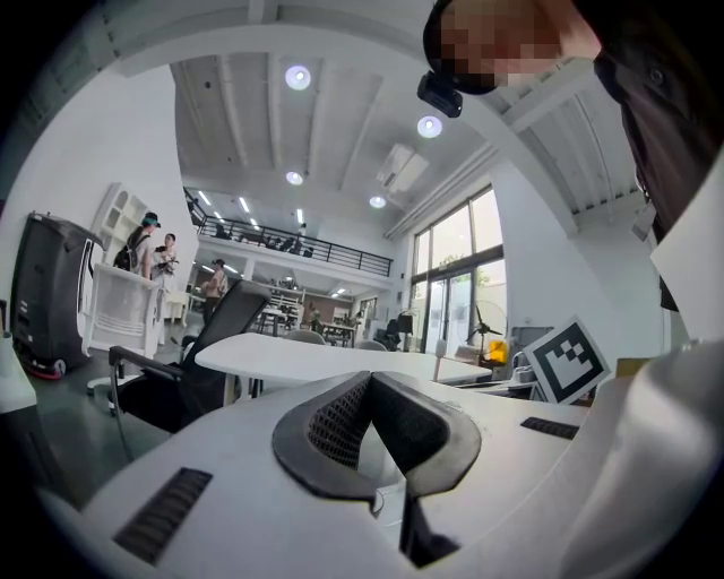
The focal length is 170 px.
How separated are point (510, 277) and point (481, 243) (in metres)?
1.300

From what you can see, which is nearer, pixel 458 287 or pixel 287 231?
pixel 458 287

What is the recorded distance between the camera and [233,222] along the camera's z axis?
16.724 feet

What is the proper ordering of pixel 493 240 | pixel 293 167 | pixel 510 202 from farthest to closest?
pixel 293 167 > pixel 493 240 > pixel 510 202

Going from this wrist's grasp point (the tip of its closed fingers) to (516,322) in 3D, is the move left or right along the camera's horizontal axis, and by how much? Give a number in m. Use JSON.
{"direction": "right", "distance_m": 2.363}

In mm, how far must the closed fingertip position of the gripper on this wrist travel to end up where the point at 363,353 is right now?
905

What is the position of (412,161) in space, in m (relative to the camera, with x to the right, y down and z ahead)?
(1.238, -3.225, 3.669)

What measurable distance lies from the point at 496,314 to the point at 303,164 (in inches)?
272.72

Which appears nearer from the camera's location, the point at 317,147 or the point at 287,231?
the point at 317,147

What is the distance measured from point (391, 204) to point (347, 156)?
91.79 inches

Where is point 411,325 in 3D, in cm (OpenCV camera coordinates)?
(140.2, 109.5, 485.9)

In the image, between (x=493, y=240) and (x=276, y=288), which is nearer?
(x=493, y=240)

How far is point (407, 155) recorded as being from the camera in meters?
3.546

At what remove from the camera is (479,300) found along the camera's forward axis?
318.4 cm

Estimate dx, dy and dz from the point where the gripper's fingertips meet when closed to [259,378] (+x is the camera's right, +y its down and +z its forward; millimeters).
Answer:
(-254, 161, 232)

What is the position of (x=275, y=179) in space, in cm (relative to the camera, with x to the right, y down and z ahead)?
(-314.8, -390.2, 512.3)

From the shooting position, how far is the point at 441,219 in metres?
4.862

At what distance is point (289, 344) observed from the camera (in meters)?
0.809

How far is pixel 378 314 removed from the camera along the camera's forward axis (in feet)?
20.351

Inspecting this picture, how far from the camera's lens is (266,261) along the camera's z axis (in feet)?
16.819

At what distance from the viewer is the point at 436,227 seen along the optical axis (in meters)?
5.101

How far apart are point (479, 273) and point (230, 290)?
4.134 m

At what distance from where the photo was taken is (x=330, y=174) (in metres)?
5.237

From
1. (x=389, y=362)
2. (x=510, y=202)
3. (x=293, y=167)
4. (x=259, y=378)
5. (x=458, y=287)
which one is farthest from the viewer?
(x=293, y=167)

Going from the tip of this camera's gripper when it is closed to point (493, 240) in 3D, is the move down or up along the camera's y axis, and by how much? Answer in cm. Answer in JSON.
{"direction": "up", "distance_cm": 106.0}

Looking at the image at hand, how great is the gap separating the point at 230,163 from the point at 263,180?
155.2 centimetres

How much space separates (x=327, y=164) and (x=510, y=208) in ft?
17.290
